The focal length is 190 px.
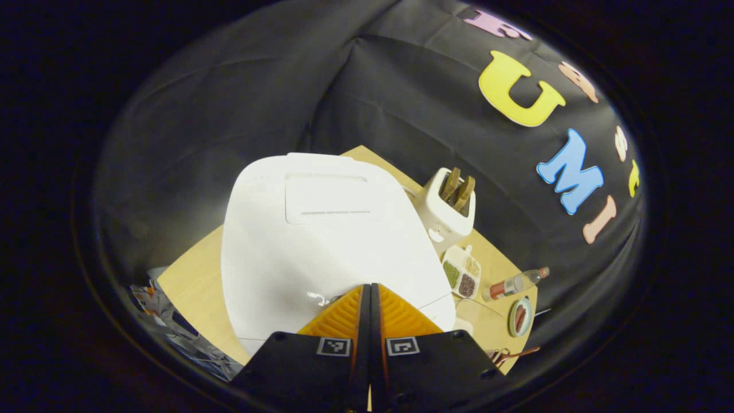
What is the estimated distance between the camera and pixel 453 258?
0.482 m

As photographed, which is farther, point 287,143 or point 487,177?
point 287,143

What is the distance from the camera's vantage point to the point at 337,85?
61.7cm

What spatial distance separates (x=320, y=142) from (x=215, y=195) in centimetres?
62.8

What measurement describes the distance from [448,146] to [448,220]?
425 millimetres

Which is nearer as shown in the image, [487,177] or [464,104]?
[464,104]

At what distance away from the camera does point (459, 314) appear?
363 mm

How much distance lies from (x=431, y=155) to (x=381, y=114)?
0.277m

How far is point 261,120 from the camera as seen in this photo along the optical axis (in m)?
0.556

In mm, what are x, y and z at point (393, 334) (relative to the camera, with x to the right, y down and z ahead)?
(15, 81, 82)

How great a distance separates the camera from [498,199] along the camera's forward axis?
61.3 centimetres

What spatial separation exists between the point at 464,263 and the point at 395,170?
0.476 m

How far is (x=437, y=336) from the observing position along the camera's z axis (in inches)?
2.61

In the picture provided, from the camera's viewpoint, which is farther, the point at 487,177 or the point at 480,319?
the point at 487,177

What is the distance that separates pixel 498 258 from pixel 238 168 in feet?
3.951

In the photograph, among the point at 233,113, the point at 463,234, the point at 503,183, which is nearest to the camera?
the point at 463,234

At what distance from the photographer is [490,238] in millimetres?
735

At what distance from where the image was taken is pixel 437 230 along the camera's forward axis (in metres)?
0.349

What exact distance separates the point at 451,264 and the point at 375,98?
0.721 meters

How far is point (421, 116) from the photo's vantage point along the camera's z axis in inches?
22.56

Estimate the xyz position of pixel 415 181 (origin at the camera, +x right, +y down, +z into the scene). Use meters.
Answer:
(0.209, -0.141, 0.770)

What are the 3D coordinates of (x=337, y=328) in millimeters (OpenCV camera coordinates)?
(-18, 80, 86)

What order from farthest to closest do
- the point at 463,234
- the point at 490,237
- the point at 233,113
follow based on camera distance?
the point at 490,237
the point at 233,113
the point at 463,234
